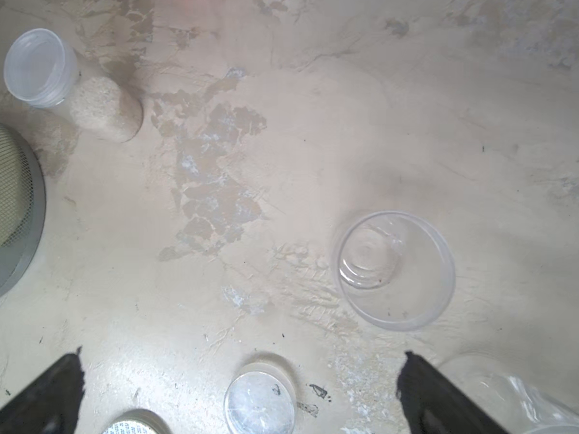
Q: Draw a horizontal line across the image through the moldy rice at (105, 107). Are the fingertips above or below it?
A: below
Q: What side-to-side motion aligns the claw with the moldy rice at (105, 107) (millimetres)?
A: left 129mm
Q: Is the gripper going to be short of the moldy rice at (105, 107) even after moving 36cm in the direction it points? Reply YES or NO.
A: NO
